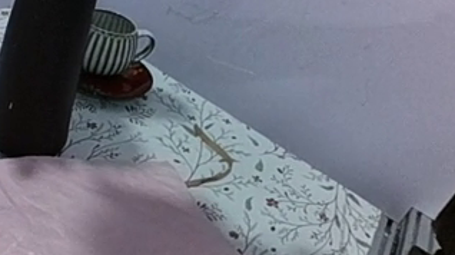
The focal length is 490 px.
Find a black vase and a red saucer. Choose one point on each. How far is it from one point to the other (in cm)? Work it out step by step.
Black vase: pixel (37, 75), depth: about 45.3 cm
Red saucer: pixel (132, 83), depth: about 70.3 cm
Gap in the image plane: about 5.7 cm
Depth gap = 70.3 - 45.3 = 25.0 cm
Distance = sqrt(gap in the image plane^2 + depth gap^2) = sqrt(5.7^2 + 25.0^2) = 25.6 cm
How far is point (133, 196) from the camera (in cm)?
51.6
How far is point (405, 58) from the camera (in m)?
0.677
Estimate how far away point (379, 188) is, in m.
0.750
